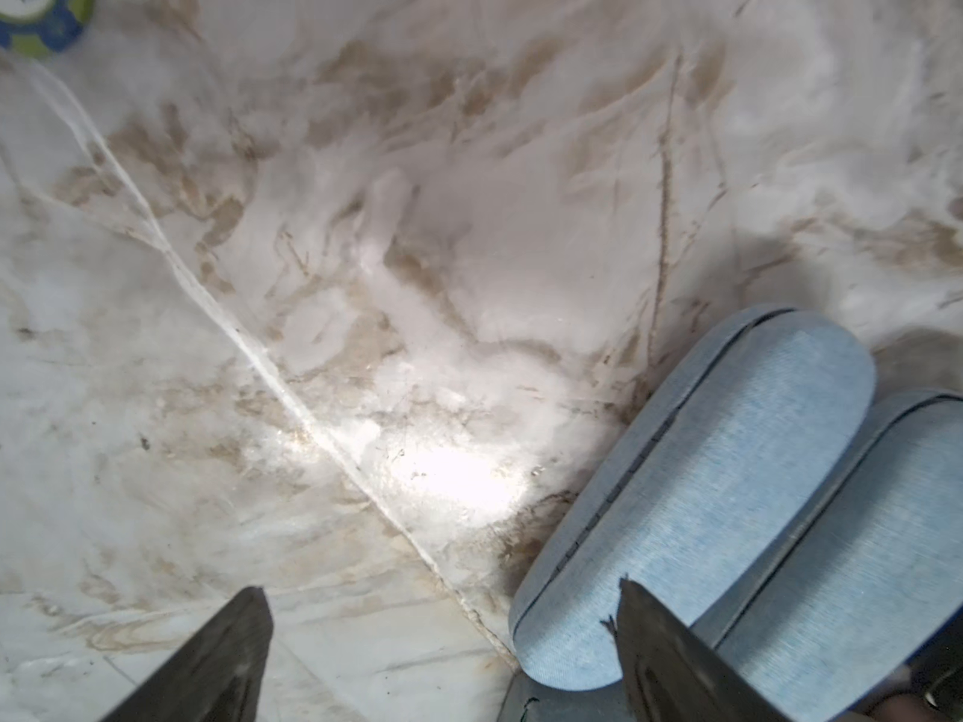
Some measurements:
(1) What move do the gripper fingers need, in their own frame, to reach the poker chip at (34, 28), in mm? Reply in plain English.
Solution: To get to the poker chip at (34, 28): 107 millimetres left, 116 millimetres up and 71 millimetres forward.
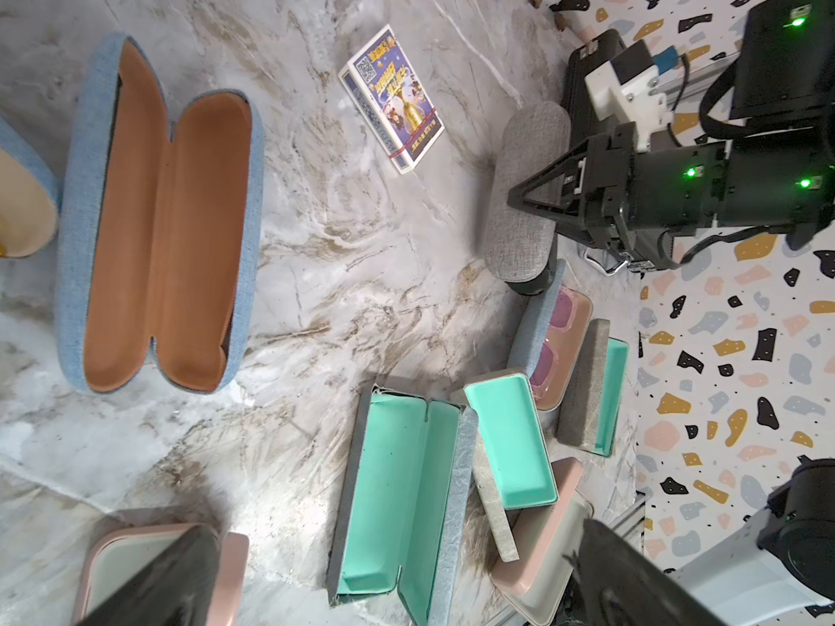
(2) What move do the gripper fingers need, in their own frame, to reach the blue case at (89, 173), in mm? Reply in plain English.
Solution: To get to the blue case at (89, 173): 130 millimetres left, 76 millimetres up and 104 millimetres forward.
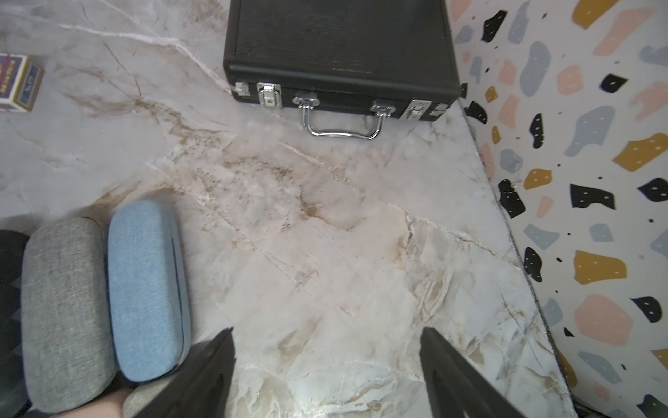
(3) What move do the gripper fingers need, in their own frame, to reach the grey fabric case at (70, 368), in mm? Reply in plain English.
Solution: To get to the grey fabric case at (70, 368): 223 millimetres left, 116 millimetres down and 58 millimetres forward.
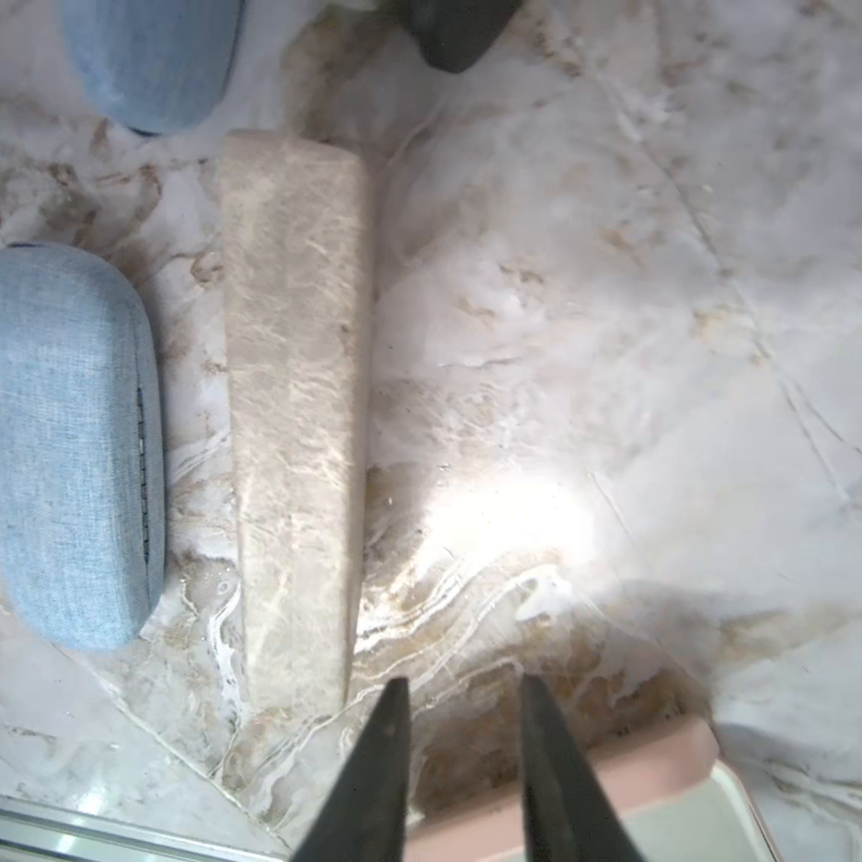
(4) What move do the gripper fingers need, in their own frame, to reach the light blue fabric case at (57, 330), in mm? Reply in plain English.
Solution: To get to the light blue fabric case at (57, 330): 138 millimetres left, 43 millimetres up and 94 millimetres forward.
